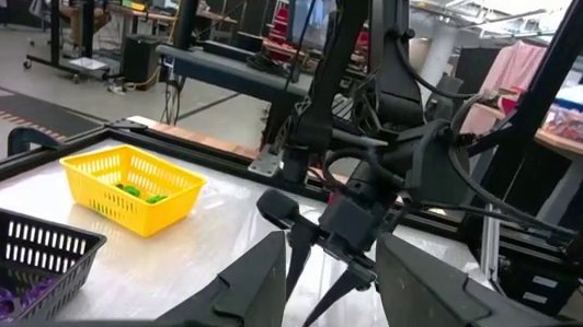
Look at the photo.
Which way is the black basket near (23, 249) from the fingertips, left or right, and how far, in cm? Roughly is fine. That's 28cm to the left.
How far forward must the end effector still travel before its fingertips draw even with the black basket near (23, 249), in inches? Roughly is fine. About 8in.
